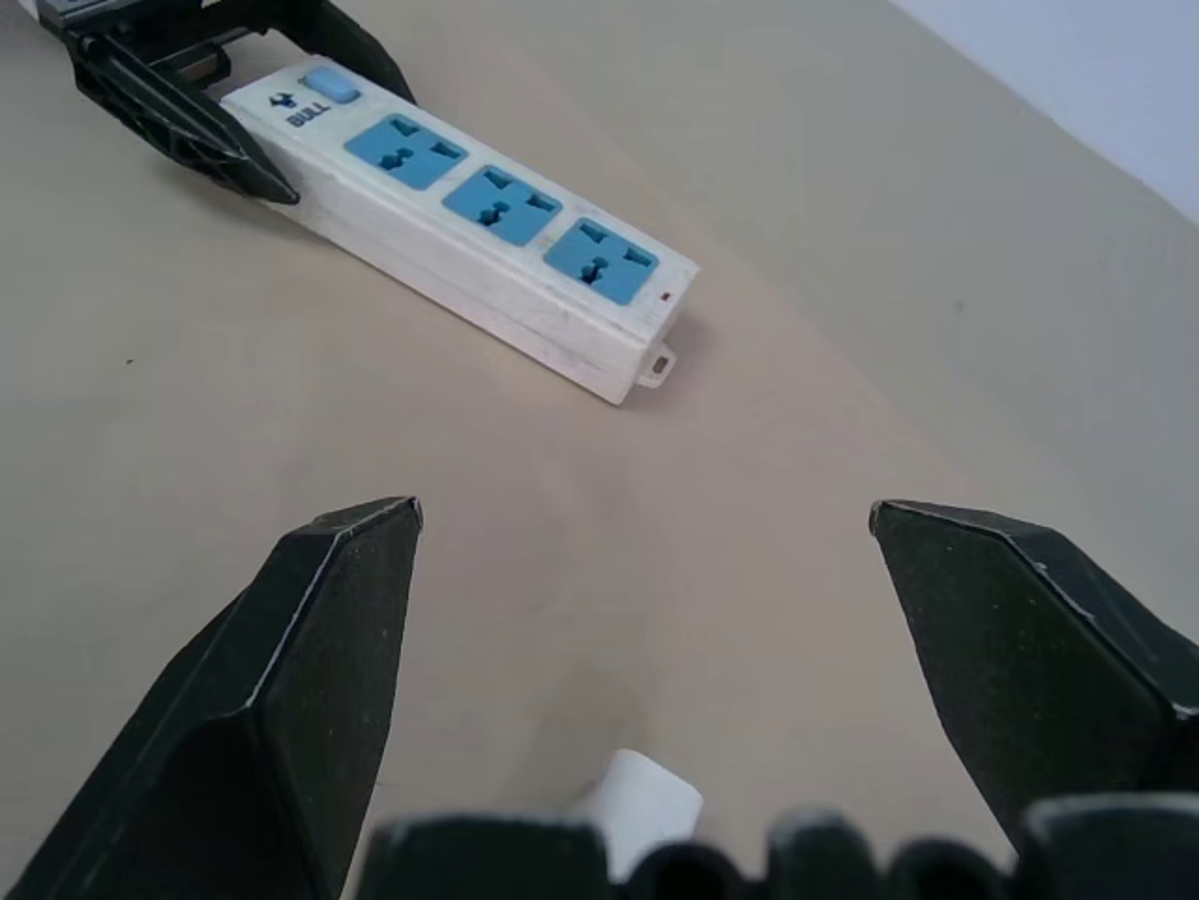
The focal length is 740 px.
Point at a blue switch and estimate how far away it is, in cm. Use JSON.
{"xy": [323, 79], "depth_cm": 26.7}
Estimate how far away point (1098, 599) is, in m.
0.07
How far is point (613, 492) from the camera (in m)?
0.24
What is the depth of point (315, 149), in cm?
24.8
